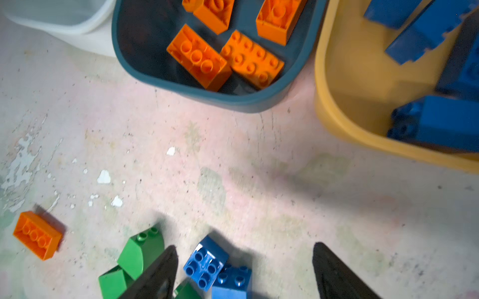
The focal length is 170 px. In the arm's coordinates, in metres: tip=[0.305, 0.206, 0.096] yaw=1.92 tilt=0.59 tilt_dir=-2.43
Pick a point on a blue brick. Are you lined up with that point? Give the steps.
Blue brick: at (207, 261)
Where the gripper would land: (260, 214)
Error right in the image ≈ -0.050 m
Error up in the image ≈ -0.038 m
Image right, in the arm's axes = (cos(yaw), sin(yaw)) = (cos(1.92), sin(1.92)) = (-0.342, 0.940)
Image up, in the arm's axes = (-sin(yaw), cos(yaw)) = (-0.940, -0.342)
Move = error right × image right + error up × image up = -0.050 × (-0.342, 0.940) + (-0.038) × (-0.940, -0.342) = (0.053, -0.034) m
New position = tip + move = (0.305, 0.206) + (0.053, -0.034) = (0.358, 0.172) m
Length of the move = √(0.053² + (-0.034)²) = 0.063 m
Lined up (within 0.02 m)? 0.063 ≥ 0.02, so no
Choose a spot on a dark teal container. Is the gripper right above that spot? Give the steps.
Dark teal container: at (148, 22)
Where the gripper would land: (260, 214)
Error right in the image ≈ -0.101 m
Error up in the image ≈ 0.178 m
Image right, in the arm's axes = (cos(yaw), sin(yaw)) = (cos(1.92), sin(1.92)) = (-0.342, 0.940)
Image up, in the arm's axes = (-sin(yaw), cos(yaw)) = (-0.940, -0.342)
Move = error right × image right + error up × image up = -0.101 × (-0.342, 0.940) + 0.178 × (-0.940, -0.342) = (-0.133, -0.156) m
New position = tip + move = (0.305, 0.206) + (-0.133, -0.156) = (0.172, 0.050) m
Length of the move = √((-0.133)² + (-0.156)²) = 0.205 m
Lined up (within 0.02 m)? 0.205 ≥ 0.02, so no
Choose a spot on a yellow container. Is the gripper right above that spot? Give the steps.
Yellow container: at (365, 85)
Where the gripper would land: (260, 214)
Error right in the image ≈ 0.100 m
Error up in the image ≈ 0.117 m
Image right, in the arm's axes = (cos(yaw), sin(yaw)) = (cos(1.92), sin(1.92)) = (-0.342, 0.940)
Image up, in the arm's axes = (-sin(yaw), cos(yaw)) = (-0.940, -0.342)
Move = error right × image right + error up × image up = 0.100 × (-0.342, 0.940) + 0.117 × (-0.940, -0.342) = (-0.144, 0.054) m
New position = tip + move = (0.305, 0.206) + (-0.144, 0.054) = (0.161, 0.260) m
Length of the move = √((-0.144)² + 0.054²) = 0.154 m
Lined up (within 0.02 m)? 0.154 ≥ 0.02, so no
